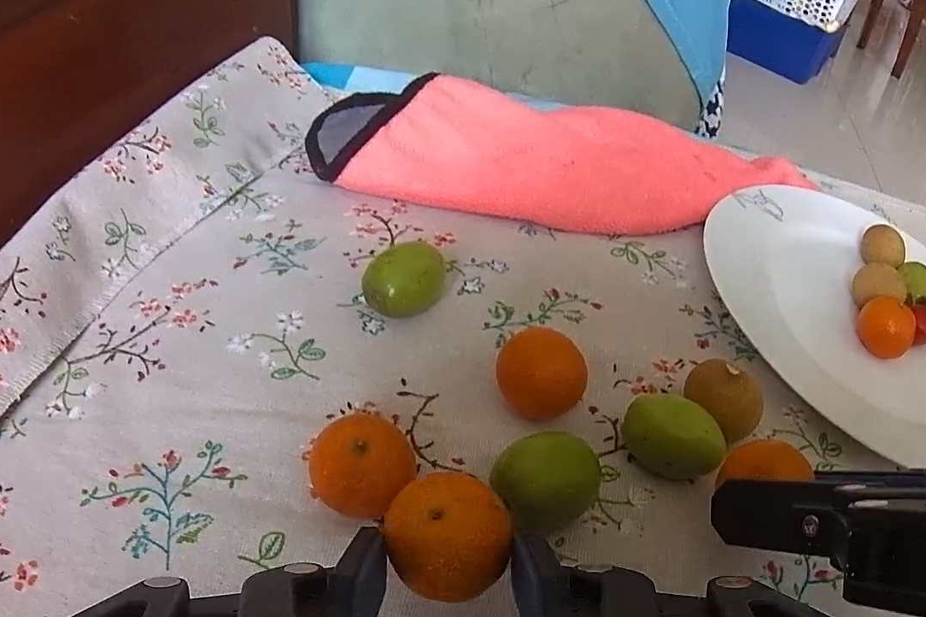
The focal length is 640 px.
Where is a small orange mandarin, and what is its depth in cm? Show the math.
Position in the image: (360, 461)
Edges: (324, 502), (394, 425)
Span in the image = √((394 − 324)² + (502 − 425)²) = 104 px
Physical span ≈ 3.1 cm
Depth = focal length × physical span / span in the image = 640 × 3.1 / 104 = 19.1 cm
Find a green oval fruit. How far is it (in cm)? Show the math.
Position in the image: (402, 280)
Edges: (361, 287), (444, 273)
Span in the image = √((444 − 361)² + (287 − 273)²) = 84 px
Physical span ≈ 3.4 cm
Depth = focal length × physical span / span in the image = 640 × 3.4 / 84 = 25.9 cm
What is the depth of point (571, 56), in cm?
41.4
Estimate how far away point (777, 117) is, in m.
1.275
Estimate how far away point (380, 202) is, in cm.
31.3
